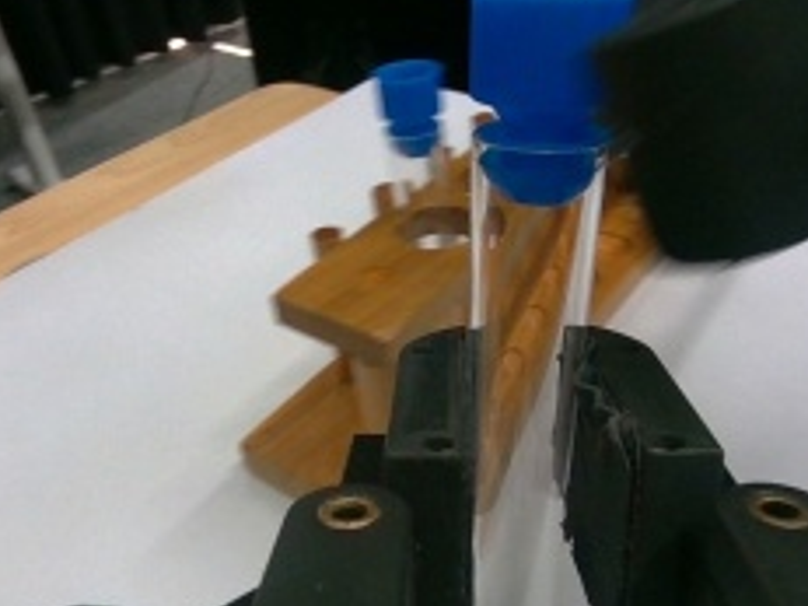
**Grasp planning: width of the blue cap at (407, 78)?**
1.4 centimeters

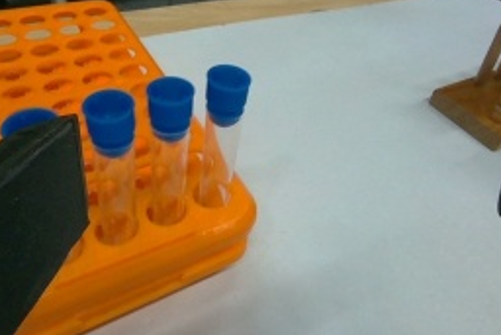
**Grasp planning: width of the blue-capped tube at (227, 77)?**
1.3 centimeters

